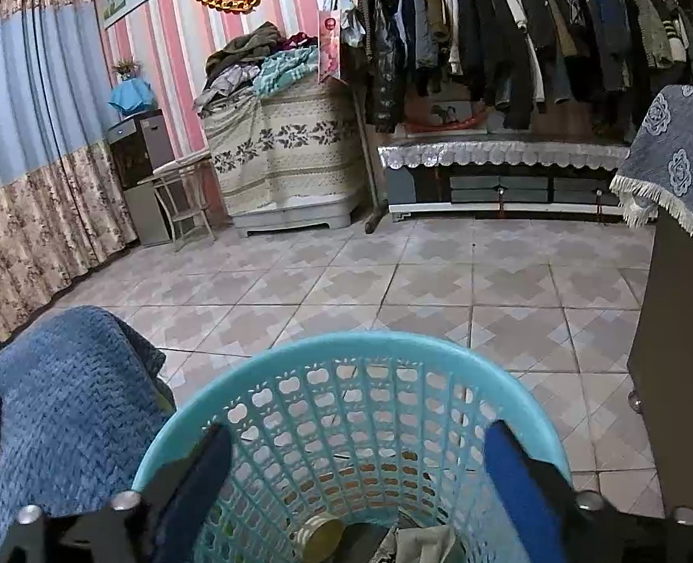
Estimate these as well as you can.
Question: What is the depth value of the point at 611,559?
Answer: Approximately 1.6 inches.

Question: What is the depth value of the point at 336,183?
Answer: Approximately 74.6 inches.

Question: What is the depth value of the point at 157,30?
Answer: Approximately 82.3 inches.

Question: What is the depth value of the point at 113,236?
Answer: Approximately 100.7 inches.

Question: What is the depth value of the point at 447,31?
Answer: Approximately 51.1 inches.

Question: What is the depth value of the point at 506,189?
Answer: Approximately 67.0 inches.

